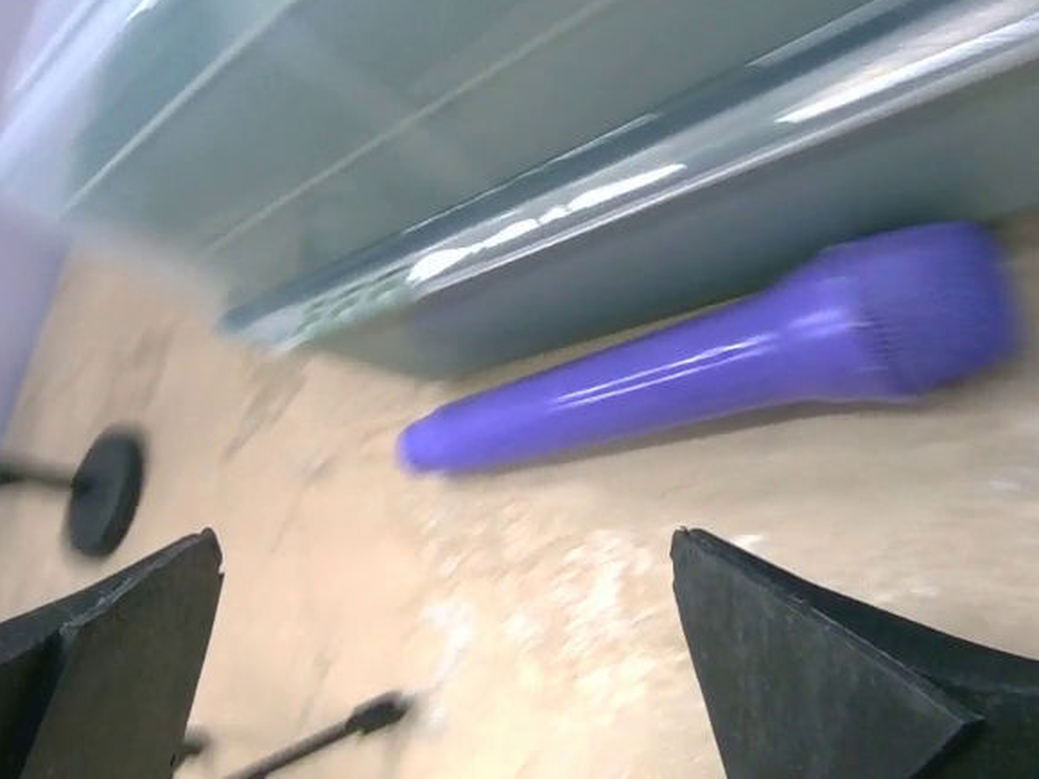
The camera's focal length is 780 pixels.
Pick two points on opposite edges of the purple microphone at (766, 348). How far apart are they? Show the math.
True size ≈ 23.3 cm
Endpoints: (400, 440), (1011, 287)
Apparent size = √((1011 - 400)² + (440 - 287)²) = 630 px
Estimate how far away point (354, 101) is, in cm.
19.8
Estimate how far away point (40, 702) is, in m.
0.08
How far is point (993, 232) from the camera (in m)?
0.23
